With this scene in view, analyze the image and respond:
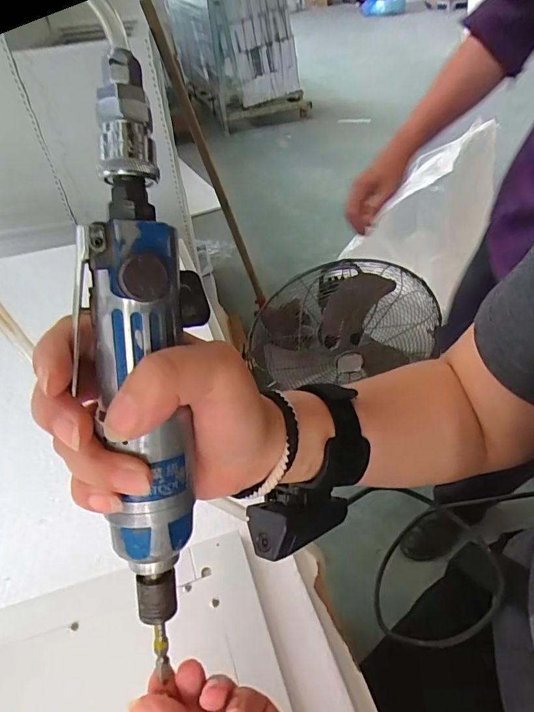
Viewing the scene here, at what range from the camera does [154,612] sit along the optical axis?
0.20 metres

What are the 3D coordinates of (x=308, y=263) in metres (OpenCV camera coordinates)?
(0.260, -0.580, 2.784)

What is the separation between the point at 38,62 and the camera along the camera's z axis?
2.871 ft

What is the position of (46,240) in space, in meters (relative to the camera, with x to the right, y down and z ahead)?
(-0.578, -0.303, 1.160)

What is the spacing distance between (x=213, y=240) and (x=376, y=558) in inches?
98.20

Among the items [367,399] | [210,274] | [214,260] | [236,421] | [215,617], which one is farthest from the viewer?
[214,260]

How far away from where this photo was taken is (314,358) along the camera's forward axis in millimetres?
1324

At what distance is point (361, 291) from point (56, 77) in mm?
828

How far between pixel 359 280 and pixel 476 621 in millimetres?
937

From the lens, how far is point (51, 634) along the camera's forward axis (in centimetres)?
30.8

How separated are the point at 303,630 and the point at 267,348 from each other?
102.4 centimetres

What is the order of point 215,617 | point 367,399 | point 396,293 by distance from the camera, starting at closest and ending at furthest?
1. point 367,399
2. point 215,617
3. point 396,293

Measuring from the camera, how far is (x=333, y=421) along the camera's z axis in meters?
0.25

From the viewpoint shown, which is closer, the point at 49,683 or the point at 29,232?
the point at 49,683

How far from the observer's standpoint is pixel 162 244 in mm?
177

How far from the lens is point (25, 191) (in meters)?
1.06

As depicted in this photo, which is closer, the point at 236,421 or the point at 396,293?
the point at 236,421

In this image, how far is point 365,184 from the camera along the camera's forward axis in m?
0.75

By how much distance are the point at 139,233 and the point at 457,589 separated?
416 millimetres

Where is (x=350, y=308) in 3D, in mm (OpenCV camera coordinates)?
(223, -127, 1186)

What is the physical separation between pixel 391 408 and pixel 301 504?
0.09 meters

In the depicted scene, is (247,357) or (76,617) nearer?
(76,617)

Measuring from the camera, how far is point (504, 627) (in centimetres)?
32.9
